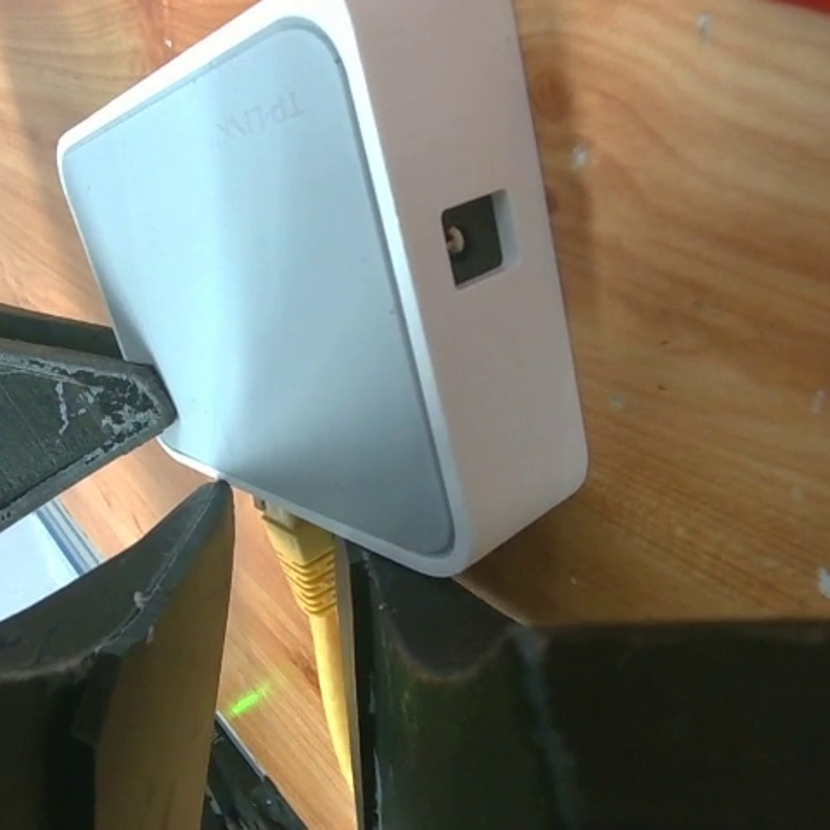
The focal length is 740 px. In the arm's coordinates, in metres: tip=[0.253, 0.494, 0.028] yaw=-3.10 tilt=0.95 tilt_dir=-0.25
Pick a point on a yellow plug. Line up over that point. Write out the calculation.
Yellow plug: at (305, 566)
Where the gripper would land: (286, 500)
Offset right in the picture ≈ 0.014 m
Offset up in the picture ≈ -0.004 m
Picture right, in the arm's axes = (cos(yaw), sin(yaw)) = (cos(-3.10), sin(-3.10)) = (-0.999, -0.042)
Picture up, in the arm's axes = (-sin(yaw), cos(yaw)) = (0.042, -0.999)
Move = offset right × picture right + offset up × picture up = 0.014 × (-0.999, -0.042) + (-0.004) × (0.042, -0.999) = (-0.014, 0.003) m
New position = tip + move = (0.253, 0.494) + (-0.014, 0.003) = (0.239, 0.497) m
Length of the move = √((-0.014)² + 0.003²) = 0.014 m
Lined up before moving (within 0.02 m)? 0.014 < 0.02, so yes
